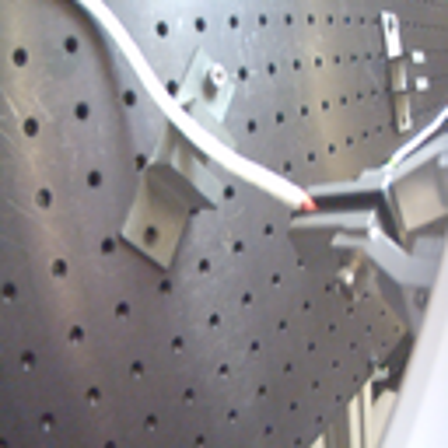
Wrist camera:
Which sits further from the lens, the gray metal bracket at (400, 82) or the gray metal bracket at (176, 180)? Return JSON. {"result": "gray metal bracket at (400, 82)"}
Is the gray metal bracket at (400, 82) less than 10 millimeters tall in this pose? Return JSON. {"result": false}
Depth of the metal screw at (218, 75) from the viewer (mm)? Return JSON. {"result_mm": 193}
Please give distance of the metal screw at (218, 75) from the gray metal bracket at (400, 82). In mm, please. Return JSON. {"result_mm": 219}
